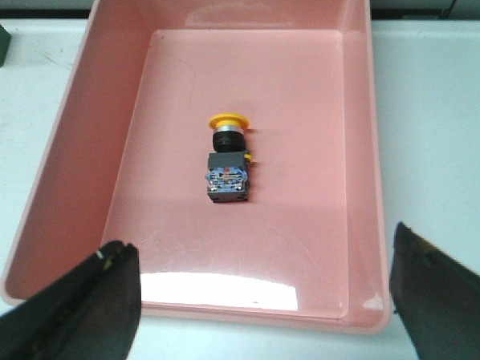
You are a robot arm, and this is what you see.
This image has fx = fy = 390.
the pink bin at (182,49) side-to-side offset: Left 0.086m
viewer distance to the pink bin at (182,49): 0.443m
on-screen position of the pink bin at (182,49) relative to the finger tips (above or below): Above
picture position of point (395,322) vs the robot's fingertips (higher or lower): Lower
